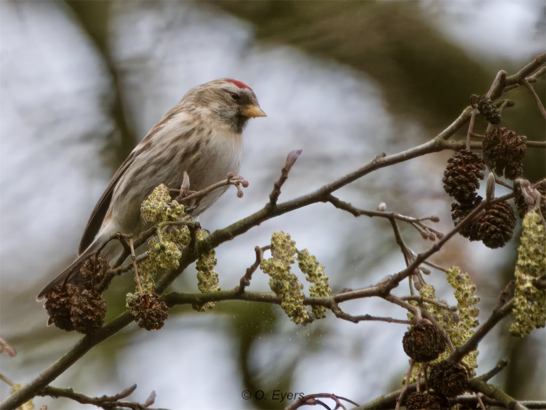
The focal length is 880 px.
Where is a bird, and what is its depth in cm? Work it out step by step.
Pixel: (167, 163)
Edge pixels: (36, 298), (250, 88)
Size in the image = sqrt((250 - 36)**2 + (298 - 88)**2) = 300 px
True size ~ 11.6 cm
Depth = focal length * true size / size in the image = 880 * 11.6 / 300 = 34.0 cm
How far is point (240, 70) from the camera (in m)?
0.418
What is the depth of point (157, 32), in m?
0.450
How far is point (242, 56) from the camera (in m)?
0.424
